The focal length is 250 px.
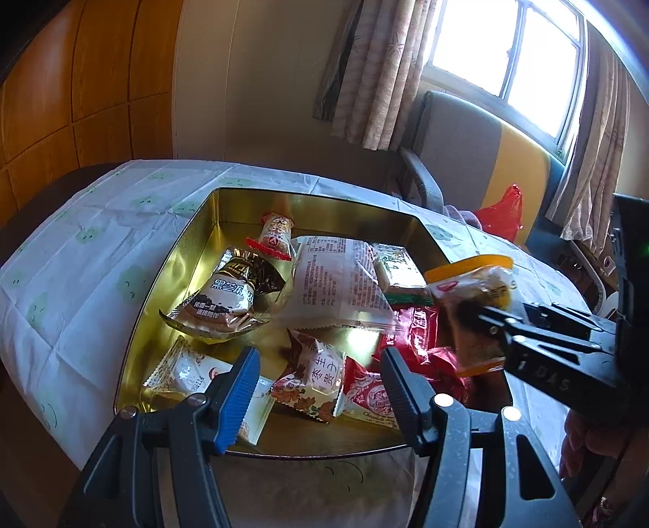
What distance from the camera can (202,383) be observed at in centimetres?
14.5

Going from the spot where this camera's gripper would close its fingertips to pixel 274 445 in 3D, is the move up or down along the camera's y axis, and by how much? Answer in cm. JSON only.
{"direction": "down", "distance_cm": 7.7}

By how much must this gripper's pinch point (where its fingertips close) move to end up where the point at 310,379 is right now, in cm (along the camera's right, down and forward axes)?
(-0.5, 2.9, 2.6)

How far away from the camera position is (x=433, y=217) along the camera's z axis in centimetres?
45.8

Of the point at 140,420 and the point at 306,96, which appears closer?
the point at 140,420

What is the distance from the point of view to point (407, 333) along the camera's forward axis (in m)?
0.21

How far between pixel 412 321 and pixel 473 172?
105.7 centimetres

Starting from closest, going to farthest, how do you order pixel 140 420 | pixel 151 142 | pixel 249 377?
1. pixel 140 420
2. pixel 249 377
3. pixel 151 142

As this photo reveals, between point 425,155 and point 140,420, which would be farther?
point 425,155

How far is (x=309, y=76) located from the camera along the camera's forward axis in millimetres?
954

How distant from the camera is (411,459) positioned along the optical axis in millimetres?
145

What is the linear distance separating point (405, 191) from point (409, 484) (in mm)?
1124

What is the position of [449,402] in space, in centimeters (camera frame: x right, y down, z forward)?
(4.4, 4.0, 6.9)

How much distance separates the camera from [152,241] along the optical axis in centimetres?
27.0

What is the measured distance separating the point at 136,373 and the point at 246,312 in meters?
0.10

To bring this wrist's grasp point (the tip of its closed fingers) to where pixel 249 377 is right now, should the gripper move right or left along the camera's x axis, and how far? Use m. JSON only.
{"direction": "left", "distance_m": 0.030}

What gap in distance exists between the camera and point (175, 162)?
469 millimetres

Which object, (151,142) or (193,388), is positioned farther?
(151,142)

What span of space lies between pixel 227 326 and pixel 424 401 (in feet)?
0.45

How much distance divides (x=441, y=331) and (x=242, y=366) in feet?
0.71

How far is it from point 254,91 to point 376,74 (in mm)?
712

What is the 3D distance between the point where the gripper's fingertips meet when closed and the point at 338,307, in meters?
0.06

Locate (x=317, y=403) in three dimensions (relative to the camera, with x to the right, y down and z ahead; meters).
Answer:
(-0.001, 0.082, 0.157)

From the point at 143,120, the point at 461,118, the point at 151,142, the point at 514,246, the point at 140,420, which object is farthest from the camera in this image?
the point at 151,142

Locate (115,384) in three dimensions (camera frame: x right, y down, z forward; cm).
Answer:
(-16.8, 8.4, 14.1)

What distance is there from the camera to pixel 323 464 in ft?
0.46

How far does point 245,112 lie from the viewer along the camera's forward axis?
3.731 feet
